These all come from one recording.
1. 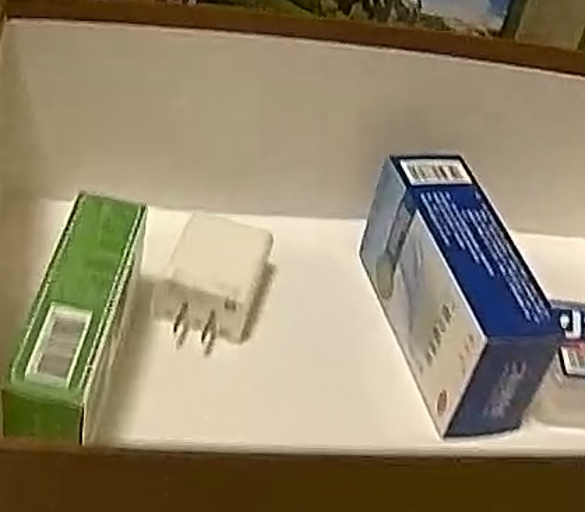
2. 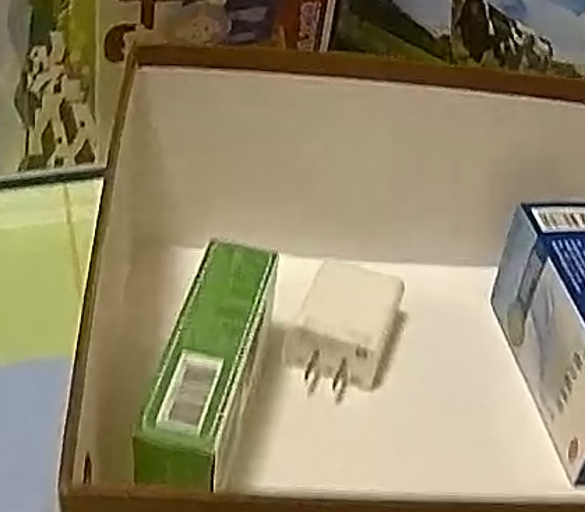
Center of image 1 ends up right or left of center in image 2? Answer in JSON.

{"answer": "right"}

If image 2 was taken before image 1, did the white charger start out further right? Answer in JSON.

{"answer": "yes"}

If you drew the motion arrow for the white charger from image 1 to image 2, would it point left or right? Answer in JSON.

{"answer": "right"}

